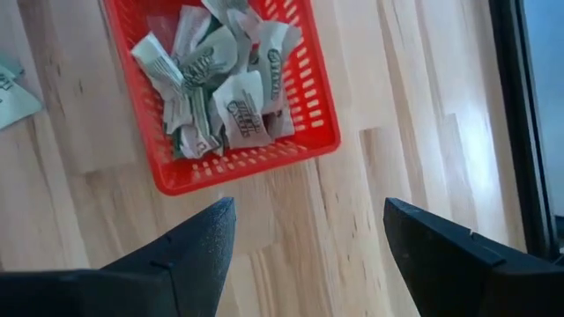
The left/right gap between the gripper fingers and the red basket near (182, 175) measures 2.9 in left.
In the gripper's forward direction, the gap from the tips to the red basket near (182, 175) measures 2.5 in.
